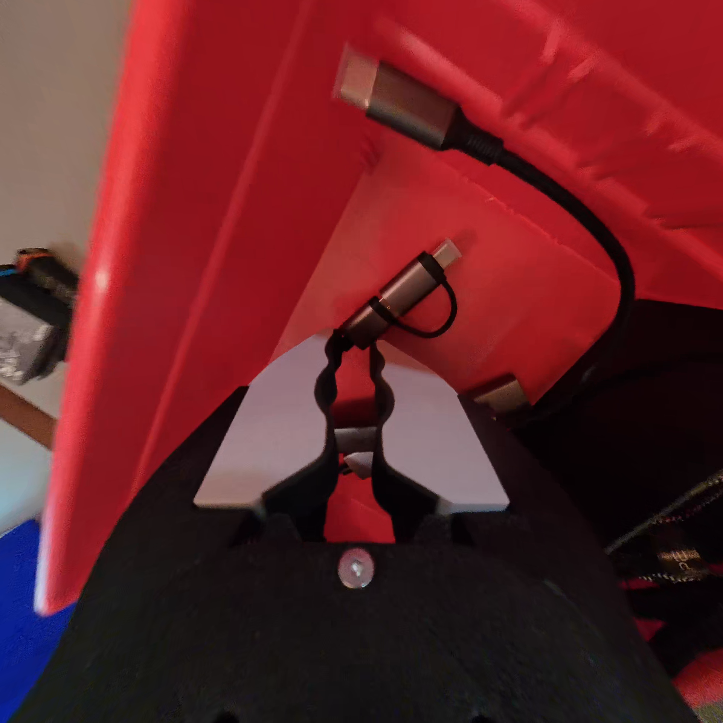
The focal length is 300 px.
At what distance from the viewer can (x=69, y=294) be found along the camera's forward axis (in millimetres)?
164

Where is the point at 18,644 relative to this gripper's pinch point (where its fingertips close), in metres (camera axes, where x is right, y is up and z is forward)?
(-0.246, -0.214, 0.075)

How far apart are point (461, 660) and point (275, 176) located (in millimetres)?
100

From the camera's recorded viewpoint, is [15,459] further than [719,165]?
Yes

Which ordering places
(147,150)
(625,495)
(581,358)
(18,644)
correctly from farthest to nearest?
(18,644) → (581,358) → (625,495) → (147,150)

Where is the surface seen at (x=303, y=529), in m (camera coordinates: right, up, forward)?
(-0.031, -0.089, 0.161)

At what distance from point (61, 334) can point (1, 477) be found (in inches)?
7.50

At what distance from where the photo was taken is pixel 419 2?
0.198ft

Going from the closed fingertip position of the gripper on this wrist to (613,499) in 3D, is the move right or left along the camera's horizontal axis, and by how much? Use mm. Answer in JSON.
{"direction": "right", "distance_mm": 81}

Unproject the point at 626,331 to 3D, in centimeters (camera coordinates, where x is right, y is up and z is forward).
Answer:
(11.0, 1.2, 12.6)

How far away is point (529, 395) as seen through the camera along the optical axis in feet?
0.503

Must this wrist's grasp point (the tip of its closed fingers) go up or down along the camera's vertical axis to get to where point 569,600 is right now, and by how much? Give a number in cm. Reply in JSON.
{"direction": "down", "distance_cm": 4.8}

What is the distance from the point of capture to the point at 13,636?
21.9 cm

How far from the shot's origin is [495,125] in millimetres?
80

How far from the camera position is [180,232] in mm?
60

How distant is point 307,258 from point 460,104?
2.92 inches

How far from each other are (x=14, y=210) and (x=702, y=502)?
1.195 feet

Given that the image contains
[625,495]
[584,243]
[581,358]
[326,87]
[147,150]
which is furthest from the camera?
[581,358]

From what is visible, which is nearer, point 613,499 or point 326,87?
point 326,87

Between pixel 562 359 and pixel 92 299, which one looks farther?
pixel 562 359

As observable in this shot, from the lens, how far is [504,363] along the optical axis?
149 millimetres

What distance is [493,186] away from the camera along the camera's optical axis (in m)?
0.116

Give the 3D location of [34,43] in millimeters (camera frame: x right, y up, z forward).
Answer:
(-142, 138, 132)

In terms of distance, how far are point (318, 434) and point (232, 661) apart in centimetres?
4.5

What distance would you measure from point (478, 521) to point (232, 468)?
0.055 metres

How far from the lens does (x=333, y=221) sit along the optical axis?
13.0 centimetres

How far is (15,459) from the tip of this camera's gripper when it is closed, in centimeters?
29.6
